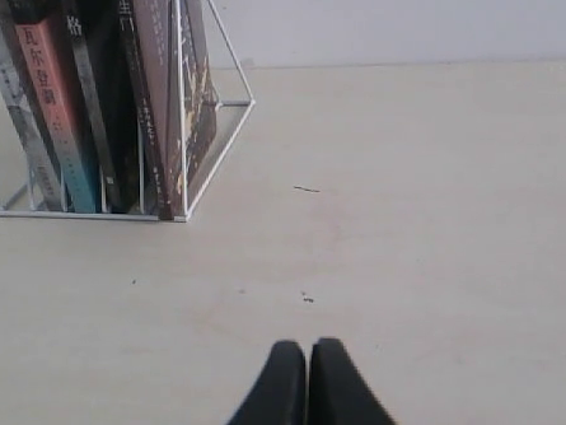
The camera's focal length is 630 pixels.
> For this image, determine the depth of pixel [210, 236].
Pixel [210, 236] sits about 45.4 cm away.
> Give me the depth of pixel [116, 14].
About 38.8 cm.
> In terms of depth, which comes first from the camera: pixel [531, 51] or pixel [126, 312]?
It's pixel [126, 312].
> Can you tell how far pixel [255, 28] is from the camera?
Around 66.9 cm.
